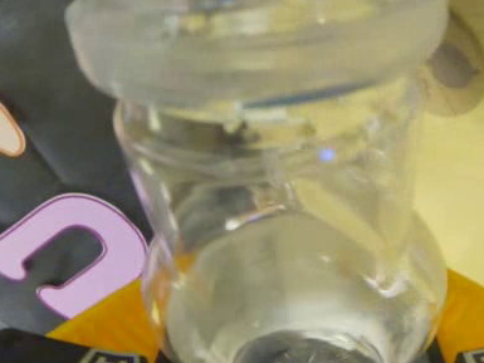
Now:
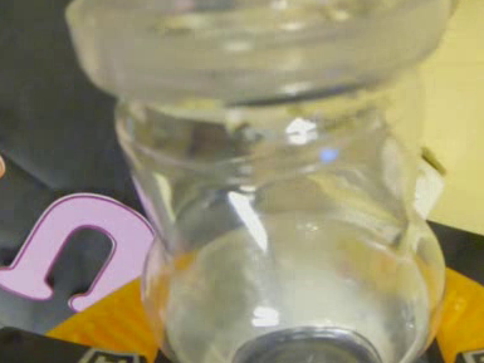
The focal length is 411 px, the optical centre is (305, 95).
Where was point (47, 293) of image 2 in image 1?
[20, 275]
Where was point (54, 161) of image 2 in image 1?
[74, 158]
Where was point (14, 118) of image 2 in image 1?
[49, 105]
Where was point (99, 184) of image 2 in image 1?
[109, 190]
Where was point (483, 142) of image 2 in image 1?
out of view
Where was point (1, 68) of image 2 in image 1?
[53, 57]
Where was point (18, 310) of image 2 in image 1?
out of view
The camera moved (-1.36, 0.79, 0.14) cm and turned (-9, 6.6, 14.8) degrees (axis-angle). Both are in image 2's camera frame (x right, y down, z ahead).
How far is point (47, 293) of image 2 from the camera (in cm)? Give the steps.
Match in image 1: (20, 275)
Lens distortion: too large to triangulate
Estimated depth ≈ 54.7 cm
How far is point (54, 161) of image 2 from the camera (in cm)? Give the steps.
Match in image 1: (74, 158)
Lens distortion: too large to triangulate
Estimated depth ≈ 58.2 cm
